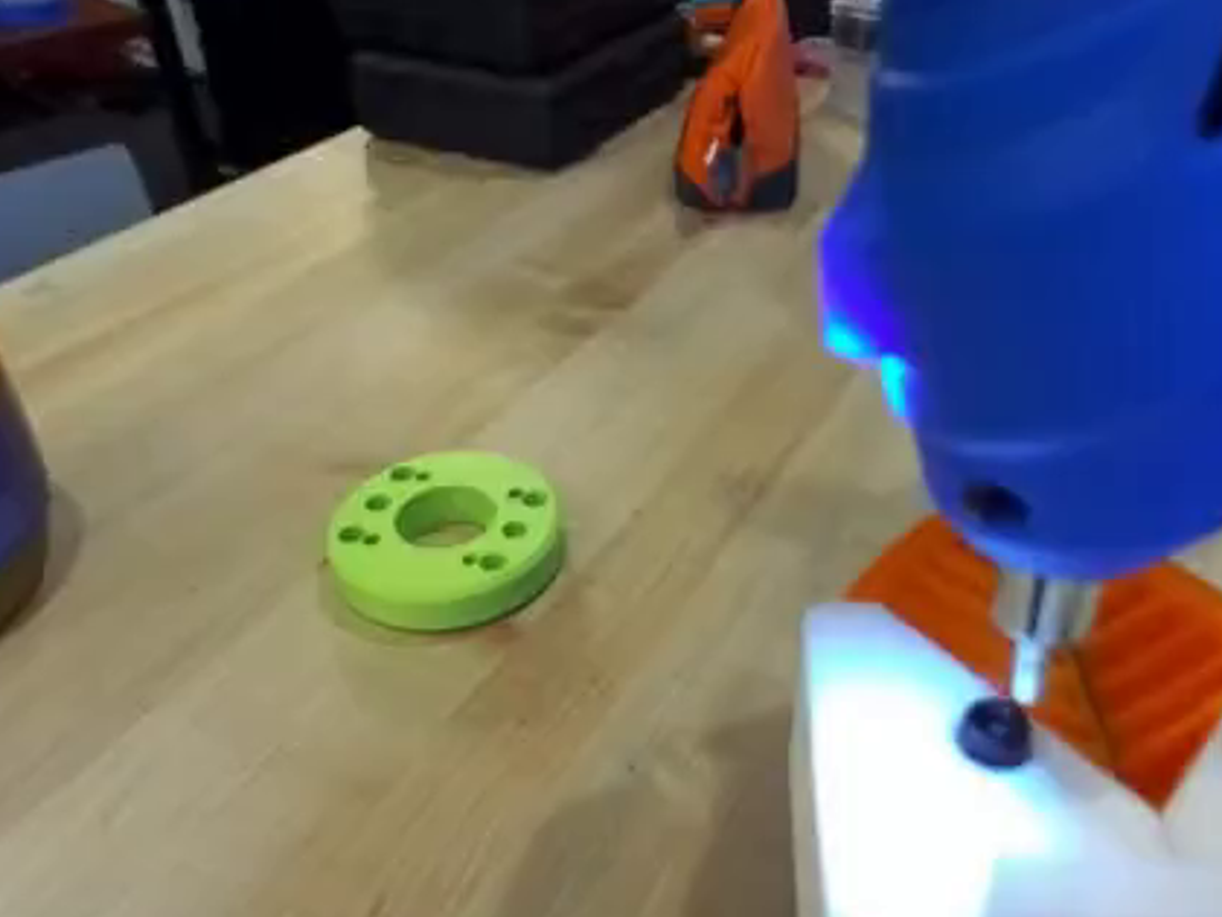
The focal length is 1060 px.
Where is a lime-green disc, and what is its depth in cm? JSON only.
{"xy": [446, 537], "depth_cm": 42.5}
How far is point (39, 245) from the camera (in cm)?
131.3
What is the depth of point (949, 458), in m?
0.124
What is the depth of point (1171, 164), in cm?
9.6
